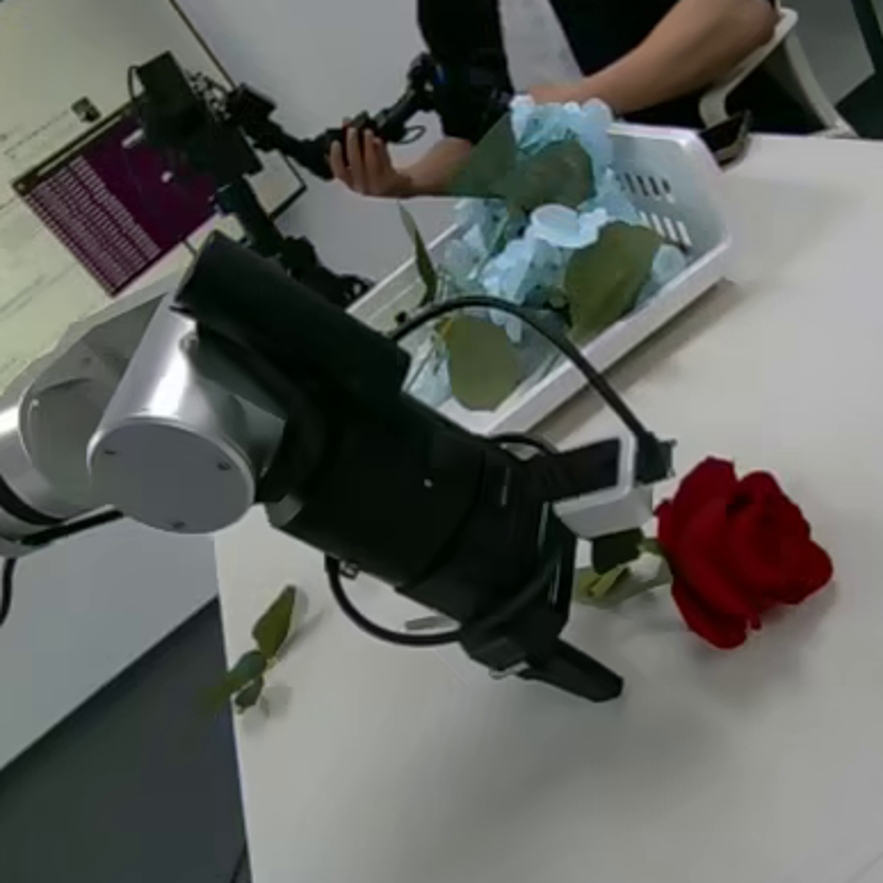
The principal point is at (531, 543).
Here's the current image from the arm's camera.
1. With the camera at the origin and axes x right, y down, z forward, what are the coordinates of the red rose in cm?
(9.5, 0.5, 43.9)
